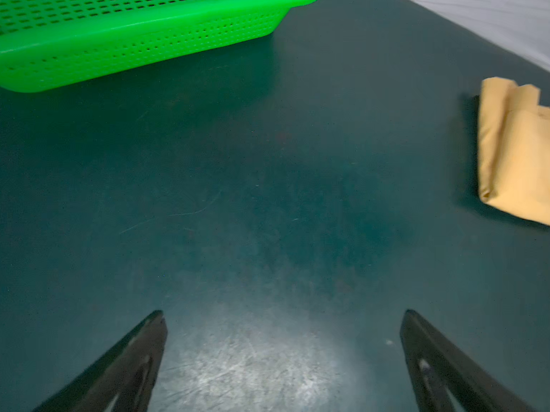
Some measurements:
Q: The green plastic basket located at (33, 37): how do the jaws need to move on all three axes to get there?
A: 16.3cm left, then 10.2cm up, then 12.5cm forward
